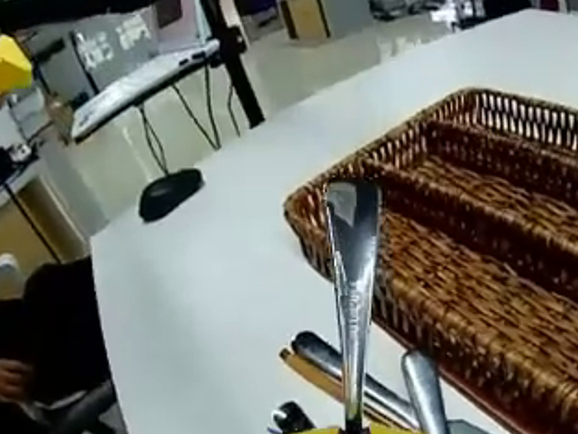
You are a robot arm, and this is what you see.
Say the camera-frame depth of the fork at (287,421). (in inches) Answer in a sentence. The depth of the fork at (287,421) is 8.4 in.
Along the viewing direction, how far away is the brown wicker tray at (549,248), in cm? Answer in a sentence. The depth of the brown wicker tray at (549,248) is 19.3 cm.
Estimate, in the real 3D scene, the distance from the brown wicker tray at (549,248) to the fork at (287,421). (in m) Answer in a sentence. The distance of the brown wicker tray at (549,248) from the fork at (287,421) is about 0.192 m.
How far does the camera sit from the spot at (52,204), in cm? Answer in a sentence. The z-distance from the camera to the spot at (52,204) is 185.0 cm.
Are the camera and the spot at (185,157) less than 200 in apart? Yes.
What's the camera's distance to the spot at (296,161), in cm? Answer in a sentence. The spot at (296,161) lies at roughly 48.1 cm from the camera.
